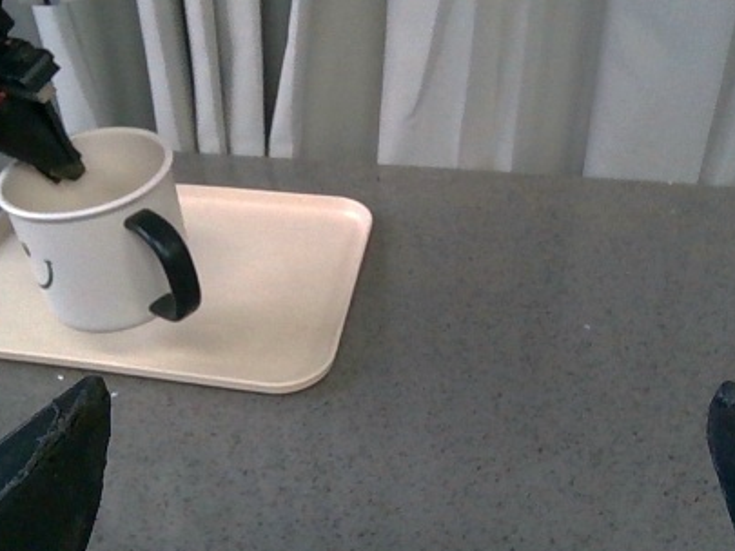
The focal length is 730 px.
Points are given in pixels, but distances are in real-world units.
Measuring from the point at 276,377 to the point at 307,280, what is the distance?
0.356 ft

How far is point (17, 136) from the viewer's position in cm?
39.4

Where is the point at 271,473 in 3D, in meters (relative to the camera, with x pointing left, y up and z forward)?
(0.052, -0.106, 0.391)

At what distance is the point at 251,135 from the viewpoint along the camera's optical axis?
2.267 ft

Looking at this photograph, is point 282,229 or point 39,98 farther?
point 282,229

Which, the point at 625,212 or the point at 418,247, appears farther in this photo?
the point at 625,212

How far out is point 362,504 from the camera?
376mm

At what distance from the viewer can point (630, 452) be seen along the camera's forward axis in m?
0.406

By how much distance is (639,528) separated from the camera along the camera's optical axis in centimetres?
36.6

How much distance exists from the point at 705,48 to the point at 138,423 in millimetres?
503

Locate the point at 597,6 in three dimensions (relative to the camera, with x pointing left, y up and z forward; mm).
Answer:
(-190, 223, 589)

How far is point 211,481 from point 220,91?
0.403m

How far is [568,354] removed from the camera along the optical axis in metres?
0.473

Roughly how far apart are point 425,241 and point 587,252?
12.8cm

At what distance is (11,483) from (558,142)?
655mm

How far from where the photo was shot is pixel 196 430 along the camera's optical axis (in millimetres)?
416

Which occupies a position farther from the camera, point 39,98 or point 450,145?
point 450,145

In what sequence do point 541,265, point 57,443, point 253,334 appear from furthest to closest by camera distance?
point 541,265
point 253,334
point 57,443

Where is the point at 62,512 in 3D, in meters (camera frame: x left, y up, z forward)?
(0.036, -0.028, 0.085)

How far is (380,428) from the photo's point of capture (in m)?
0.419

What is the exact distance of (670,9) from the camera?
557 millimetres

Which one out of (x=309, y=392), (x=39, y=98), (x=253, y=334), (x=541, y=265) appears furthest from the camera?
(x=541, y=265)

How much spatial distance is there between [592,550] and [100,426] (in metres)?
0.318
